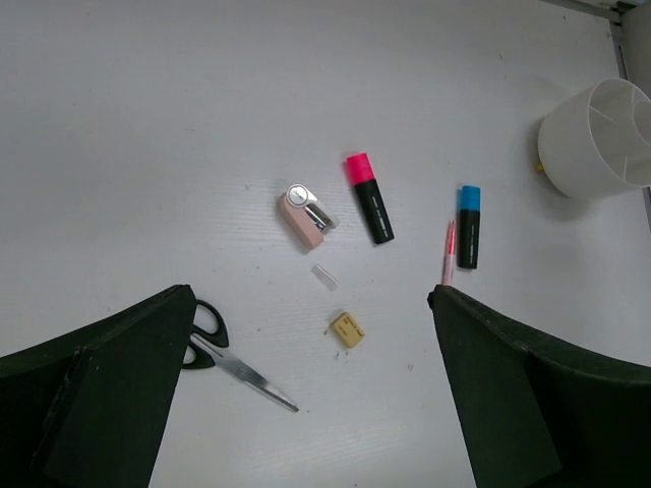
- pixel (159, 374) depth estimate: 12.0cm
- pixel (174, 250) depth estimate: 38.4cm
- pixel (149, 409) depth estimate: 11.4cm
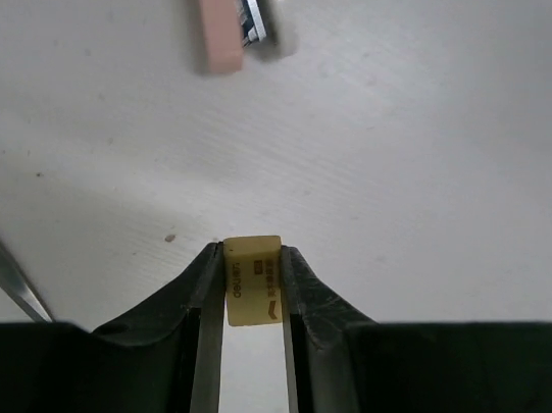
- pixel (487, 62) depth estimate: 23.2cm
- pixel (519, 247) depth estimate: 27.8cm
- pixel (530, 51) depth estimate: 23.7cm
